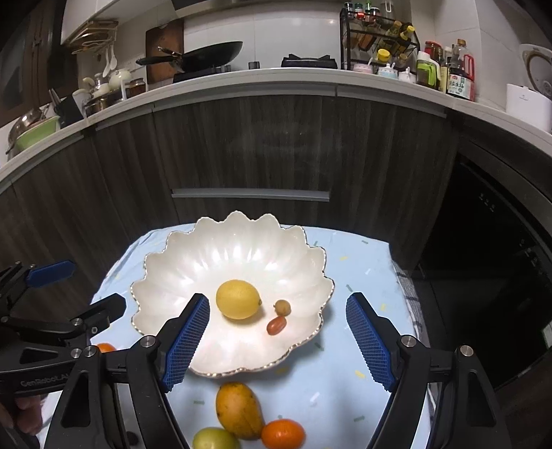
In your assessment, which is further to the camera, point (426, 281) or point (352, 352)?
point (426, 281)

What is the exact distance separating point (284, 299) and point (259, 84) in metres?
0.550

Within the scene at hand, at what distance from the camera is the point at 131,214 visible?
2.906 ft

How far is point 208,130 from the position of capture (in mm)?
633

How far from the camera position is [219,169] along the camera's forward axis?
0.710 metres

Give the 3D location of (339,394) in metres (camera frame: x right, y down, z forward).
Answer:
(0.076, 0.199, 0.199)

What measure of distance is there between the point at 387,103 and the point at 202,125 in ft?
1.818

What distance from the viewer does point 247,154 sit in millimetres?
668

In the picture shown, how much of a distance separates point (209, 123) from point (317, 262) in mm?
548

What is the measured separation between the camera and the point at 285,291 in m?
0.329

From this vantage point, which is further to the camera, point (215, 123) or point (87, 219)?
point (87, 219)

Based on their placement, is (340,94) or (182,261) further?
(340,94)

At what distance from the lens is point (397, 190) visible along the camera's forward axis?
65.2 cm

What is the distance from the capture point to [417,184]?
0.623 meters

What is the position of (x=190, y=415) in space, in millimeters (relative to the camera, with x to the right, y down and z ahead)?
(-104, 226, 178)

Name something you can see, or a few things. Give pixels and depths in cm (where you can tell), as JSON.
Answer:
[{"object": "mango", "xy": [237, 410], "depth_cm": 16.9}, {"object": "yellow-green round fruit", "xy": [216, 443]}, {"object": "small tan round fruit", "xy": [283, 307], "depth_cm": 29.1}, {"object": "orange", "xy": [283, 435]}, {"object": "red cherry tomato", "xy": [276, 325], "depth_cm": 27.1}, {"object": "yellow lemon", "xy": [237, 299], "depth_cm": 26.8}]

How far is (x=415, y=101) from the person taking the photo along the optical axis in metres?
0.474

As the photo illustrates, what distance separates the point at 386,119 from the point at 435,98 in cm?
17.4
